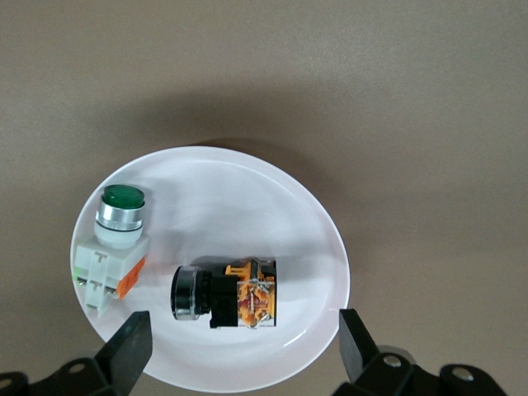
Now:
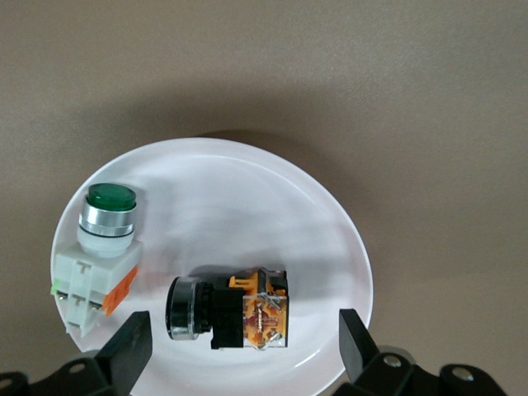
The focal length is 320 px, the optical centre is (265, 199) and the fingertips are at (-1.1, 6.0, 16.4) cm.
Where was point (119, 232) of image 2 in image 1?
[130, 227]
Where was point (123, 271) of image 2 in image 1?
[133, 260]
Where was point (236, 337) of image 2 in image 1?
[231, 317]
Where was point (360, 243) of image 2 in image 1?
[339, 239]
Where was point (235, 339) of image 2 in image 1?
[231, 319]
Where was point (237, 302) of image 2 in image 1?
[232, 287]
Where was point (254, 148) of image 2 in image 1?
[247, 156]
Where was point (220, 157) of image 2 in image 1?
[218, 162]
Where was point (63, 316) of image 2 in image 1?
[82, 299]
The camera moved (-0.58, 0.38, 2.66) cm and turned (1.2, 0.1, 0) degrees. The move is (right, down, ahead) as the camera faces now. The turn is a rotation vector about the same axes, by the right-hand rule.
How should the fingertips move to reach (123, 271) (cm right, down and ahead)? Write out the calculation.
Match in image 1: (133, 260)
Lens distortion: small
Without the rotation = (133, 260) rotated by (-1.2, -0.1, 0) degrees = (132, 267)
Disparity in x = 132 − 123 = 9 px, too small to triangulate
Estimated depth ≈ 17.7 cm
Right of the camera = (x − centre x) × depth ÷ focal length = (123 − 265) × 17.7 ÷ 320 = -7.9 cm
Down from the camera = (y − centre y) × depth ÷ focal length = (271 − 199) × 17.7 ÷ 320 = 4.0 cm
Offset = (right, down, depth) − fingertips = (-7.9, 4.0, 17.7) − (-1.1, 6.0, 16.4) = (-6.8, -2.0, 1.3) cm
If I closed now, would that point be between the fingertips? no
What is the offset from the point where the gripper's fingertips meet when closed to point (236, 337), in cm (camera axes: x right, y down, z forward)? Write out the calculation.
Match in image 1: (231, 317)
Lens distortion: small, but the parallax is too slight for a reliable depth
Estimated depth ≈ 17.7 cm
Right of the camera = (x − centre x) × depth ÷ focal length = (236 − 265) × 17.7 ÷ 320 = -1.6 cm
Down from the camera = (y − centre y) × depth ÷ focal length = (337 − 199) × 17.7 ÷ 320 = 7.6 cm
Offset = (right, down, depth) − fingertips = (-1.6, 7.6, 17.7) − (-1.1, 6.0, 16.4) = (-0.5, 1.6, 1.3) cm
If I closed now, would that point be between the fingertips? no
